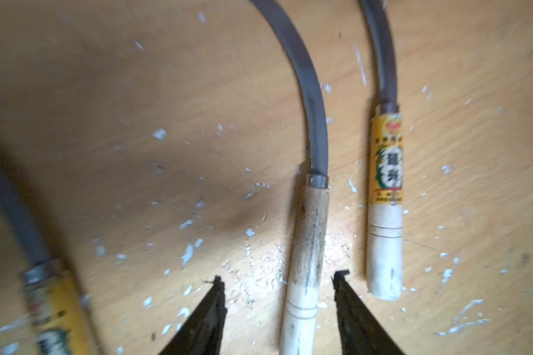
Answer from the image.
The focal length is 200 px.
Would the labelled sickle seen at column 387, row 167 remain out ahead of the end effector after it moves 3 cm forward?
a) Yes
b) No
a
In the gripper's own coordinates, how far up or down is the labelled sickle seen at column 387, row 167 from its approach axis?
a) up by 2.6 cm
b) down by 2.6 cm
a
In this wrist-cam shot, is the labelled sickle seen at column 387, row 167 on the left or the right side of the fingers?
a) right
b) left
a
